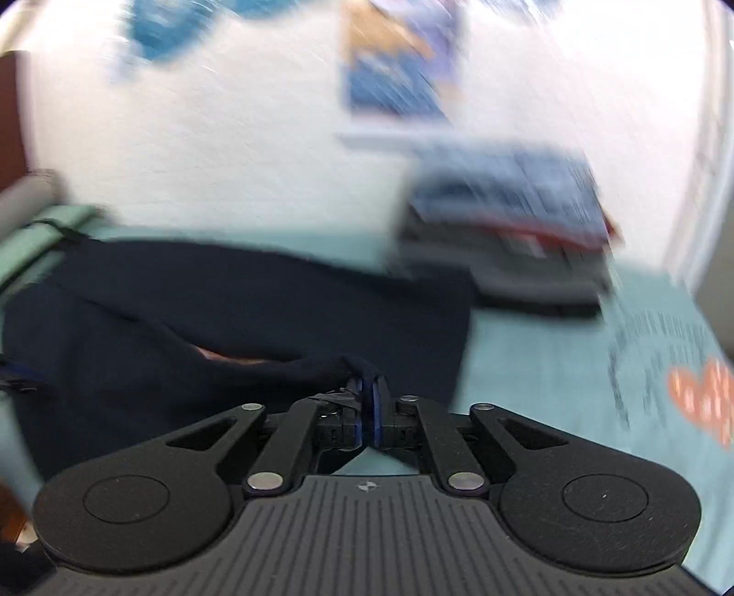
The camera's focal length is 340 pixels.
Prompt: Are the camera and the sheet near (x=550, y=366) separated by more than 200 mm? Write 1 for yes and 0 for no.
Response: 1

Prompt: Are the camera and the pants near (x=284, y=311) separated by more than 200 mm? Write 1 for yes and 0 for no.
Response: 1

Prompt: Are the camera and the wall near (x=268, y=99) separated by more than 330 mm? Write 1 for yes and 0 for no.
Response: 1

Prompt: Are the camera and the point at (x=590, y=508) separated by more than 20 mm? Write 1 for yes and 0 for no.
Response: 1

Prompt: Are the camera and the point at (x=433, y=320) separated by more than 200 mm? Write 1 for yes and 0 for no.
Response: 1

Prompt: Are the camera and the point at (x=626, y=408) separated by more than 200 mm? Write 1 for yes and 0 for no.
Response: 1

